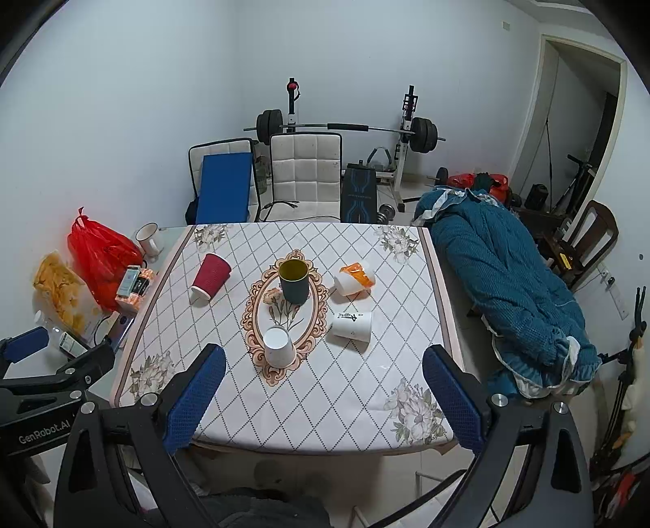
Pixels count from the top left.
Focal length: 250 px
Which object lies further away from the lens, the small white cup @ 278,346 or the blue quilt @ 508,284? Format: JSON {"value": "blue quilt"}
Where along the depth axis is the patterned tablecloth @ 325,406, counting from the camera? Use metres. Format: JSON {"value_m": 0.494}
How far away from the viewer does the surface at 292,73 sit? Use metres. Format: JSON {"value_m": 1.689}
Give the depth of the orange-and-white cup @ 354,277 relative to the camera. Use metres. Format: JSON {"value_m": 0.641}
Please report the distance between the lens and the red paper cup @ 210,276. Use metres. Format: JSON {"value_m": 0.647}
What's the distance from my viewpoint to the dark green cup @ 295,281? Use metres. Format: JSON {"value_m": 0.582}
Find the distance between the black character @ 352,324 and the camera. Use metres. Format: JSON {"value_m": 0.561}
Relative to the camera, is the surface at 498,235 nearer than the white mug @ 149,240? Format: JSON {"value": false}
